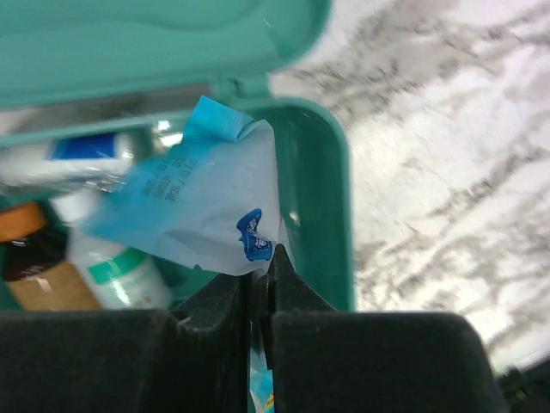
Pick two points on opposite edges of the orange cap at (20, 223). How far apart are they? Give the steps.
Physical size ≈ 1.7 cm
Edges: (15, 208), (24, 234)
Size in pixels = √((24 − 15)² + (234 − 208)²) = 28 px
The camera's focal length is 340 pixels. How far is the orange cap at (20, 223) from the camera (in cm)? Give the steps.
Distance from the camera = focal length × physical size / size in pixels = 340 × 1.7 / 28 = 20.6 cm
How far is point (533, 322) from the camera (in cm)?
32.6
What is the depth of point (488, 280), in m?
0.303
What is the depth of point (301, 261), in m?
0.267
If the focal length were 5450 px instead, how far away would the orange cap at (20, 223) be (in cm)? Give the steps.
Distance from the camera = focal length × physical size / size in pixels = 5450 × 1.7 / 28 = 330.9 cm
